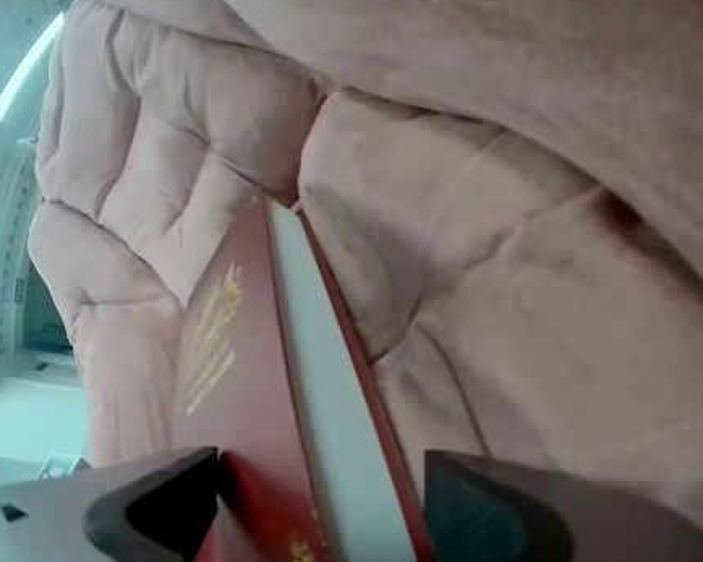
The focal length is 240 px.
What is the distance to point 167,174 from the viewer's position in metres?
0.260

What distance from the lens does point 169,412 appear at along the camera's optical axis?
197mm

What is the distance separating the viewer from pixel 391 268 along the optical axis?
0.133 meters

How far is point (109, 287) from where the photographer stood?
266 mm

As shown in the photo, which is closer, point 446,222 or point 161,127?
point 446,222

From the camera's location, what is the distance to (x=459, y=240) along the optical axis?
88mm

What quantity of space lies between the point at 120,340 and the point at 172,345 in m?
0.072

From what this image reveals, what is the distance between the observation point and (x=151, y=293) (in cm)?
29.4

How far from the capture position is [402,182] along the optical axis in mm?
110

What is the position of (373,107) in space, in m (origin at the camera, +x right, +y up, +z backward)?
(0.014, 0.095, -0.125)

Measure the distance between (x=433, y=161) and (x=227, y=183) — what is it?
8.99 inches

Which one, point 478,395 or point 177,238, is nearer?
point 478,395

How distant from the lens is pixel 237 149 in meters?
0.221

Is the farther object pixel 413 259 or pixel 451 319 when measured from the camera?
pixel 413 259

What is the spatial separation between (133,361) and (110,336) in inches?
2.41

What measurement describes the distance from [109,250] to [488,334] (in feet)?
1.560

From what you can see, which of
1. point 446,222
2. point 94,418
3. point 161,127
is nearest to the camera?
point 446,222

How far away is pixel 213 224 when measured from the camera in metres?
0.260

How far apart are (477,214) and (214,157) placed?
0.281 m

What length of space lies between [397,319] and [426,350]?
0.037 metres

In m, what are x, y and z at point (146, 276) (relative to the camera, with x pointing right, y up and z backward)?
(-0.308, 0.020, -0.299)

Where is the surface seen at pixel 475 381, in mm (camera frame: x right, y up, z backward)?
(41, -31, -72)

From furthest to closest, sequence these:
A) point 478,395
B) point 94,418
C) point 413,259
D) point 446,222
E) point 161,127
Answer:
point 161,127
point 94,418
point 413,259
point 446,222
point 478,395
